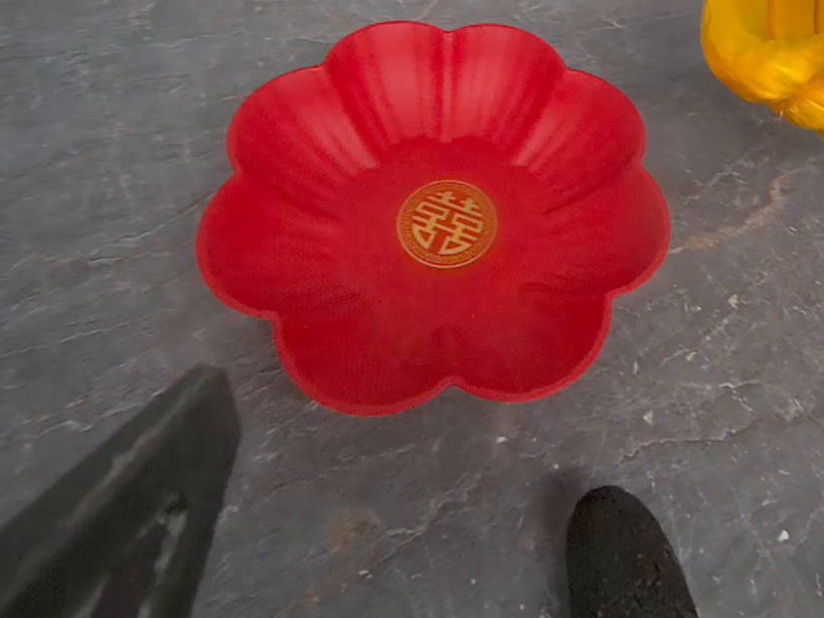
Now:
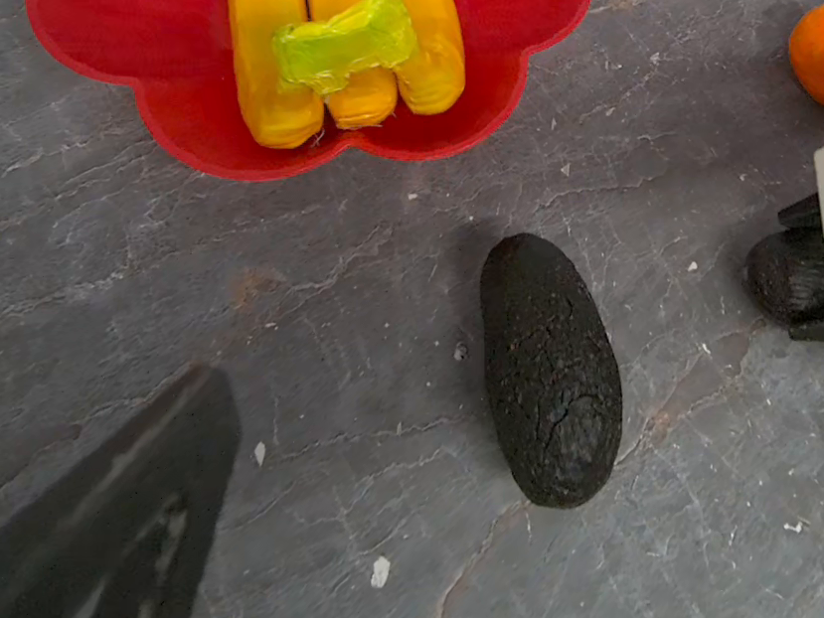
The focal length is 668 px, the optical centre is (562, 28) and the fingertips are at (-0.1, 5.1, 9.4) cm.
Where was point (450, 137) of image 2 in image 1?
[541, 378]
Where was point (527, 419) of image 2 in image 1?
out of view
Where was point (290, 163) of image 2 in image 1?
[395, 398]
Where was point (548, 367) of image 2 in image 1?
out of view
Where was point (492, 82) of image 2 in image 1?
[580, 322]
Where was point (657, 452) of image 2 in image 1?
out of view
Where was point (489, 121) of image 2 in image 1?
[577, 363]
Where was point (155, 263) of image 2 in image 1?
[266, 497]
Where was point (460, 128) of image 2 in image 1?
[550, 369]
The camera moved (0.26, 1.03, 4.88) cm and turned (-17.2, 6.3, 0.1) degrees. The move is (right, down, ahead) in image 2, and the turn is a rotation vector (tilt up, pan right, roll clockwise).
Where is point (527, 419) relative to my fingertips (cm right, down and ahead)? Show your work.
Same point in image 1: out of view, so can't triangulate
Depth by eye ≈ 23.8 cm
Right of the camera ≈ -1.3 cm
Down from the camera ≈ 13.1 cm
From the fingertips = (right, down, depth) - fingertips = (-1.3, 13.1, 23.8) - (-0.1, 5.1, 9.4) = (-1.2, 8.0, 14.4) cm
If I closed now, would that point be between the fingertips? no
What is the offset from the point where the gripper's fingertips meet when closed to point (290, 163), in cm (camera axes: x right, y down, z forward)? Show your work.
Same point in image 1: (395, 398)
Lens distortion: small
With the camera's turn undone = (395, 398) rotated by (17.2, -6.3, -0.1) degrees = (337, 175)
Parallax in x = 337 - 290 = 47 px
Pixels from centre = 337 - 562 = -225 px
Depth = (focal length * move right - pixels from centre * move ahead) / parallax = (668 * 0.26 - (-225) * 4.88) / 47 = (173.68 - (-1098)) / 47 = 1271.68 / 47 = 27.1 cm
Right of the camera ≈ -11.0 cm
Down from the camera ≈ 5.1 cm
From the fingertips = (right, down, depth) - fingertips = (-11.0, 5.1, 27.1) - (-0.1, 5.1, 9.4) = (-10.9, 0.0, 17.7) cm
If I closed now, would that point be between the fingertips? no
